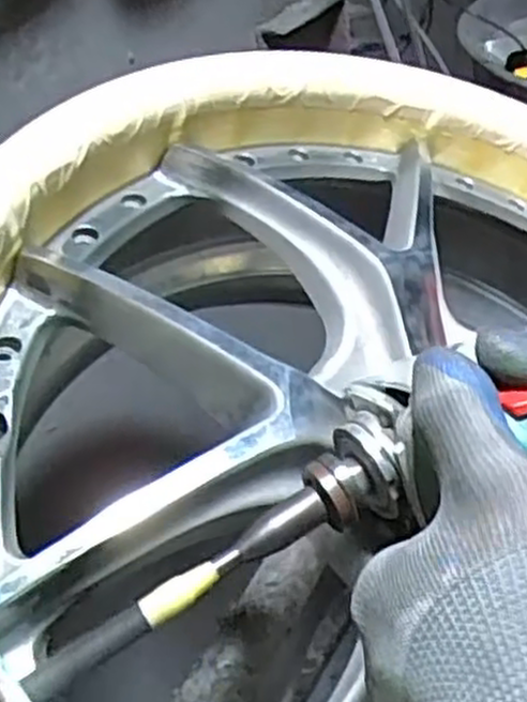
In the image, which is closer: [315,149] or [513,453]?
[513,453]

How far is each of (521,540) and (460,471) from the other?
0.03 meters

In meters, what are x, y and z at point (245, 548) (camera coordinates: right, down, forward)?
(-0.006, 0.074, 0.320)

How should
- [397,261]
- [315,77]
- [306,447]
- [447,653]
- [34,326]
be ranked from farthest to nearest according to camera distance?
[315,77]
[397,261]
[34,326]
[306,447]
[447,653]

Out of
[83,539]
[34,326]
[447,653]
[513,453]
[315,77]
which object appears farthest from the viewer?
[315,77]

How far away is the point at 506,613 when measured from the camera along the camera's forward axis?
0.20 metres

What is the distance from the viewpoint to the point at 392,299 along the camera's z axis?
1.390 ft

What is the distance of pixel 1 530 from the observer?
0.34m

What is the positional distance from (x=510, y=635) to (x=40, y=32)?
509mm

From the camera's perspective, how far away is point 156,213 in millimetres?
458

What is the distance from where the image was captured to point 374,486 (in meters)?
0.33

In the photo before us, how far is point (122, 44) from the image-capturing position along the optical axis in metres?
0.63

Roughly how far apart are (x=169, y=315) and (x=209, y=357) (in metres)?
0.03

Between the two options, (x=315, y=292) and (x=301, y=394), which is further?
(x=315, y=292)

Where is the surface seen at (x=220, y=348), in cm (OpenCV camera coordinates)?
(-1.9, -0.1, 36.6)

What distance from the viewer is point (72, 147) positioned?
41.1cm

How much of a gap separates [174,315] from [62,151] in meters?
0.11

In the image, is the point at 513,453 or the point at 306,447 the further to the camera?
the point at 306,447

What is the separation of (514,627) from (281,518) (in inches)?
5.26

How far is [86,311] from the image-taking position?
0.39 metres

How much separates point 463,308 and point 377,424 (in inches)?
12.79

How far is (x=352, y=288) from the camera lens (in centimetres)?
43.1

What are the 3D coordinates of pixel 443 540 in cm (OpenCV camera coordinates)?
(5.0, 5.2, 22.9)
